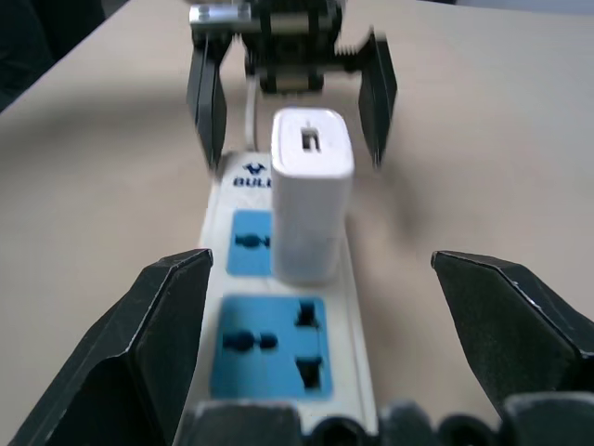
[request] Is the separation between the surface at (542, 328) and the camera under 100 mm?
[reply] yes
[request] Is the separation between the surface at (287, 233) and the camera under 70 mm?
[reply] no
[request] Is the separation between the surface at (344, 137) and the camera under 240 mm?
[reply] yes
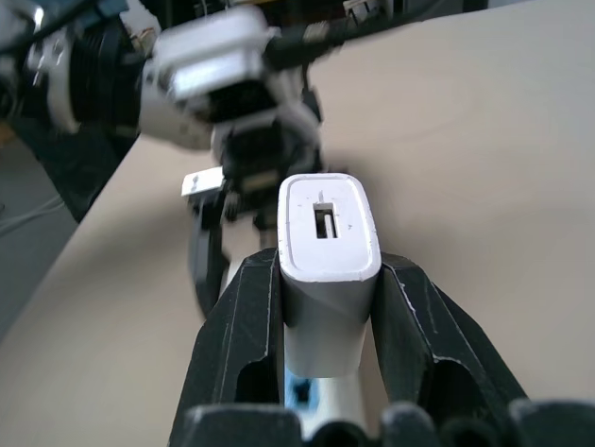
[request] Is the separation between the surface at (207, 36) and the camera under 99 mm?
[reply] no
[request] Is the separation between the surface at (246, 133) and the camera under 81 mm?
[reply] no
[request] Is the separation between the surface at (332, 365) and the camera under 60 mm?
[reply] no
